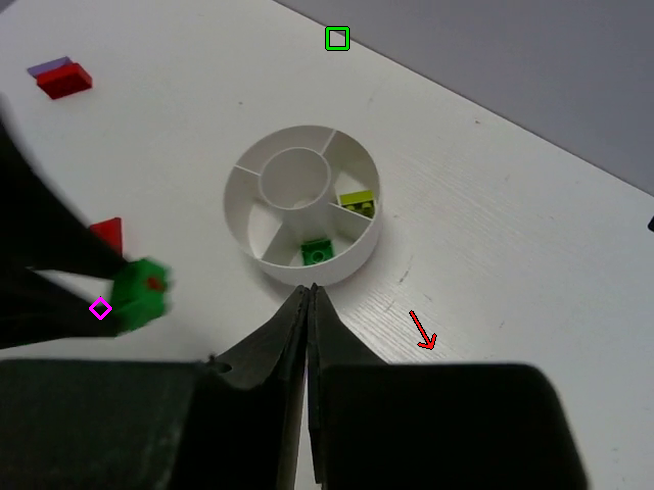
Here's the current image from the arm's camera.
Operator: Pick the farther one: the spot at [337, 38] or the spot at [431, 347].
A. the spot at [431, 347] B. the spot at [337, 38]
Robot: B.
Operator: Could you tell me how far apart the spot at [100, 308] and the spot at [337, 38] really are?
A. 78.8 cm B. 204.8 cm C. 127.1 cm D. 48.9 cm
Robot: D.
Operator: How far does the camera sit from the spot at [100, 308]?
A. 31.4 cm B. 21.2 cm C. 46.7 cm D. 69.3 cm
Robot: B.
